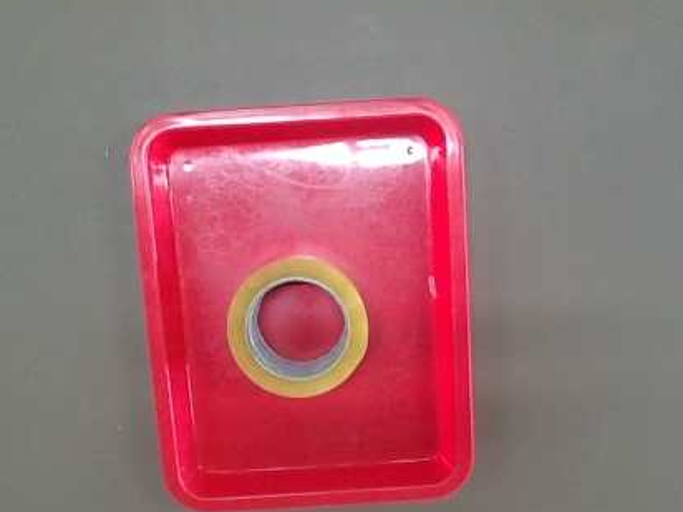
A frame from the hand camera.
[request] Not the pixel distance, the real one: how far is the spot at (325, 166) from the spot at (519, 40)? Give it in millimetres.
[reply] 190 mm
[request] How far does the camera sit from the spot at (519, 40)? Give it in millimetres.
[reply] 542 mm
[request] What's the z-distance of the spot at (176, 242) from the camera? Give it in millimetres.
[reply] 552 mm
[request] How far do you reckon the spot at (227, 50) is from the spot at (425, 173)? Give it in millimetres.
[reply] 192 mm
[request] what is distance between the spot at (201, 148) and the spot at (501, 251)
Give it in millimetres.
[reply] 269 mm
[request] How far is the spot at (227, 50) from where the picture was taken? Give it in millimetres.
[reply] 543 mm
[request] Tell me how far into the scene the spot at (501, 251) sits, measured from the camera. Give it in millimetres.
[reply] 552 mm
